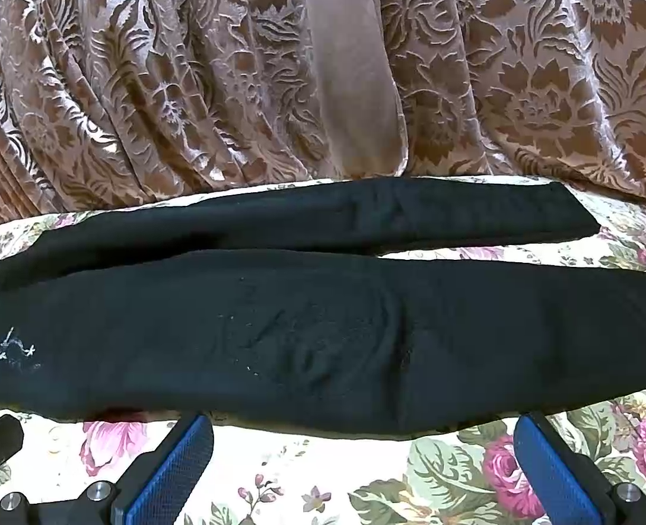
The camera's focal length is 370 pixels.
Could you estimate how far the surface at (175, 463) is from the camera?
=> 8.3cm
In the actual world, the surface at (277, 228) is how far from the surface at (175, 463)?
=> 29.1cm
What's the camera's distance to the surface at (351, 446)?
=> 18.4cm
